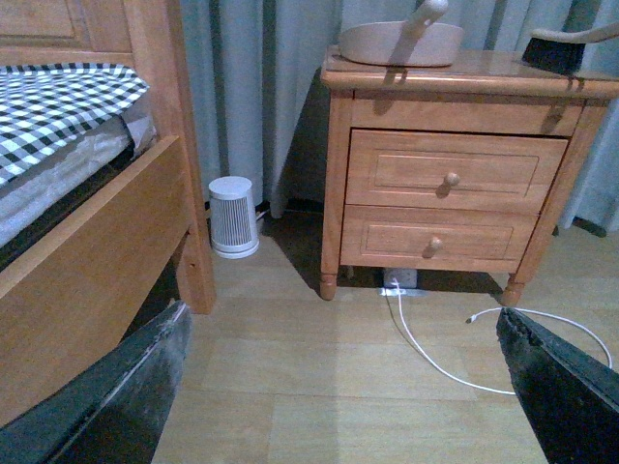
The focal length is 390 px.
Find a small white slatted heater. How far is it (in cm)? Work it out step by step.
Pixel: (235, 241)
Endpoints: (227, 177), (237, 258)
Apparent span = √((237 - 227)² + (258 - 177)²) = 82 px
True span ≈ 21.0 cm
Depth = focal length · true span / apparent span = 390 · 21.0 / 82 = 99.9 cm
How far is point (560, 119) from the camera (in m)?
0.655
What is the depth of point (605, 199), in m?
1.113
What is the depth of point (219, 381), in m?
0.711
